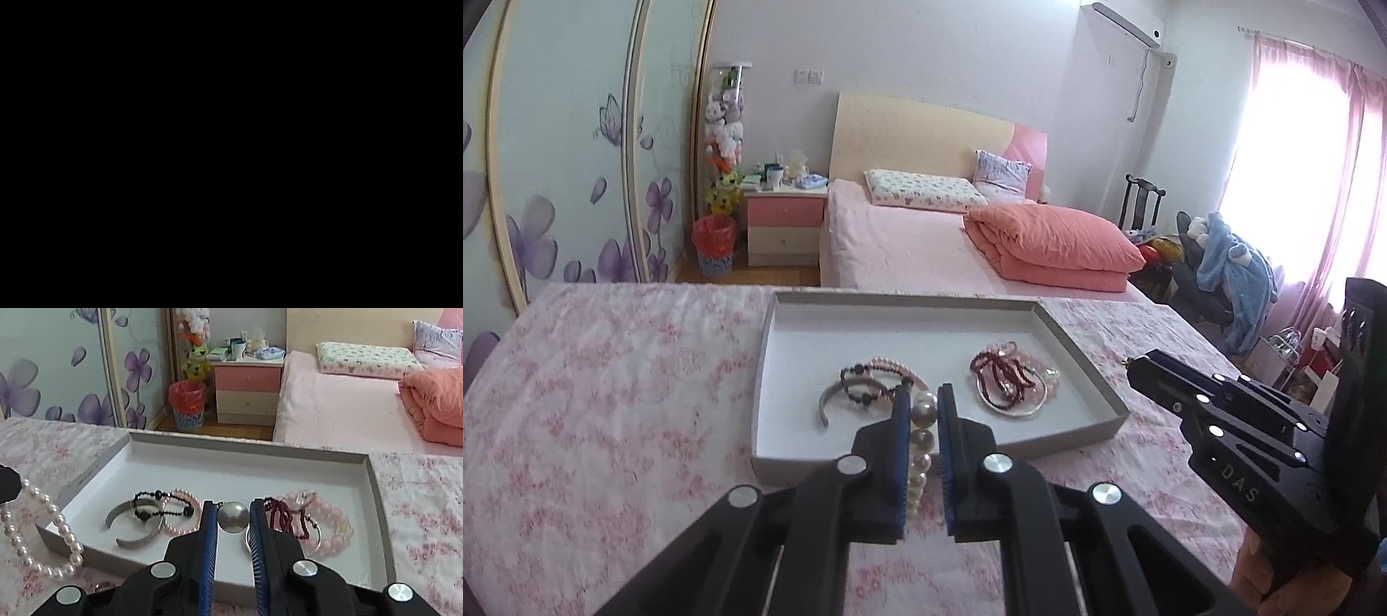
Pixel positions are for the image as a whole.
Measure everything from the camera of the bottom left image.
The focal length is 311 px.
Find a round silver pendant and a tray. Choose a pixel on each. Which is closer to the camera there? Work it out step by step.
Round silver pendant: at (233, 517), depth ≈ 12.8 cm
Tray: at (378, 508), depth ≈ 28.2 cm
Compare the depths: 12.8 < 28.2
Closer to the camera: round silver pendant
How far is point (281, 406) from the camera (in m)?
1.423
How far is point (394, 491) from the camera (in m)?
0.344
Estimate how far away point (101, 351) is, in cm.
150.4
